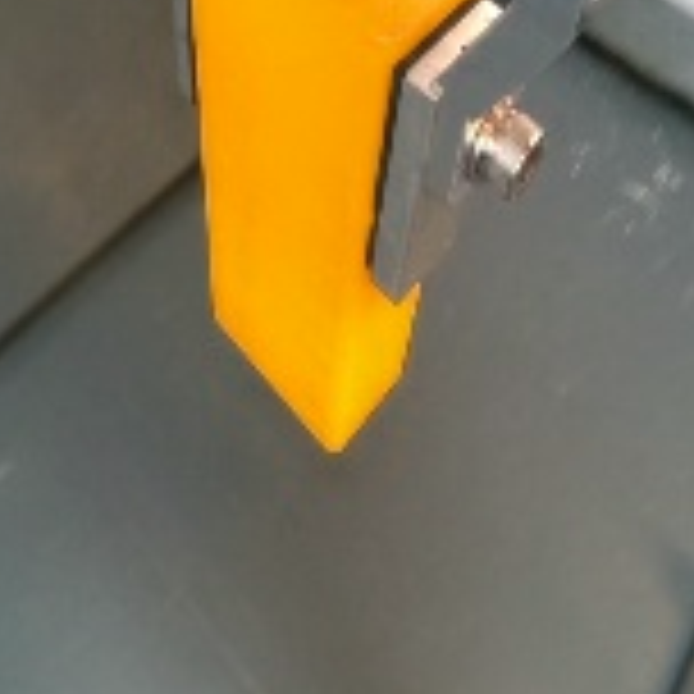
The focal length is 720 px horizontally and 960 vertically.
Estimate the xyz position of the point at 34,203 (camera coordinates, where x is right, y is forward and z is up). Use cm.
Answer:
(-10.8, 23.5, 3.7)

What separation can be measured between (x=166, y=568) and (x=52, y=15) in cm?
14.6

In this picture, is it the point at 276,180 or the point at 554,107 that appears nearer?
the point at 276,180

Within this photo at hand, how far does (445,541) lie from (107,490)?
0.107 m

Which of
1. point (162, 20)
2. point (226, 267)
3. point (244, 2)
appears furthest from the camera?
point (162, 20)

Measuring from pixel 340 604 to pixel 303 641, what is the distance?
14 mm

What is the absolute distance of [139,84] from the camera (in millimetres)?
256

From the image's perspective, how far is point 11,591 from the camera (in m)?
0.206

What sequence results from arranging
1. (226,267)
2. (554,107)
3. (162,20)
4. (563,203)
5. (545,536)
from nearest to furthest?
(226,267) < (545,536) < (162,20) < (563,203) < (554,107)

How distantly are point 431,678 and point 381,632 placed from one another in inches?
0.65

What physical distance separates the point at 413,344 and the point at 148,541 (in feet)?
0.341

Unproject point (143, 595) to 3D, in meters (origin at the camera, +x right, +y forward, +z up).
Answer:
(-0.061, 0.211, -0.056)

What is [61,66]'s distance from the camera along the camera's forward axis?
0.779ft

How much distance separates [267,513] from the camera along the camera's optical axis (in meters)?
0.226

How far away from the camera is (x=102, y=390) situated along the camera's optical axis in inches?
9.35

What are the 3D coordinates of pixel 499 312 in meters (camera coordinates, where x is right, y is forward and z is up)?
(0.055, 0.268, 0.010)

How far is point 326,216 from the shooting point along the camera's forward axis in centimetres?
13.6

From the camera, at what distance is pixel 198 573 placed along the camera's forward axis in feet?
0.709

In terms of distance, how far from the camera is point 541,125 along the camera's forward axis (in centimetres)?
31.2

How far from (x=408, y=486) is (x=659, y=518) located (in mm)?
80

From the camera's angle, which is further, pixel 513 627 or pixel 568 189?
pixel 568 189

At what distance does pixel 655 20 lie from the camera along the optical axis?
31.5 cm

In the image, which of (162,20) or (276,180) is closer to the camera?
(276,180)
